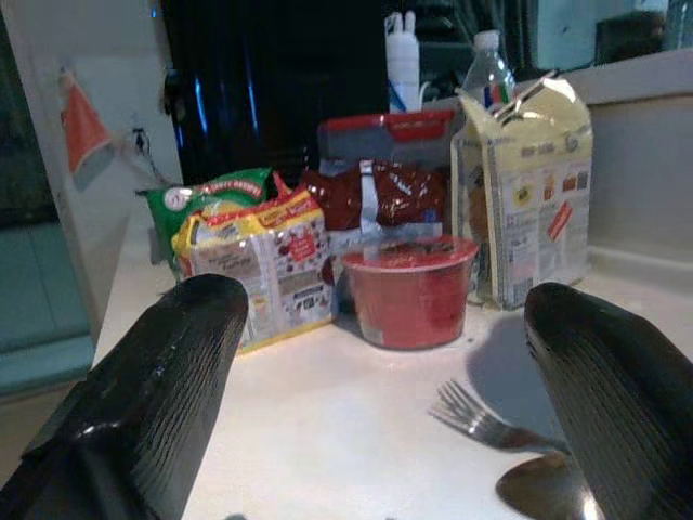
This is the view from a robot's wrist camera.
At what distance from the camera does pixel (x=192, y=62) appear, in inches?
approx. 20.4 in
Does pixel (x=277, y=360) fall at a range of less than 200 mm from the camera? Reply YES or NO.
NO
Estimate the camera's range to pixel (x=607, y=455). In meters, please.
approx. 0.072 m
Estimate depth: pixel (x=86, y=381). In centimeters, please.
approx. 6.2 cm
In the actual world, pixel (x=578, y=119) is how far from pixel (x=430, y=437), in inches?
approx. 14.3 in
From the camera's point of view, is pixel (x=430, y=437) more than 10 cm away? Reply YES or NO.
YES
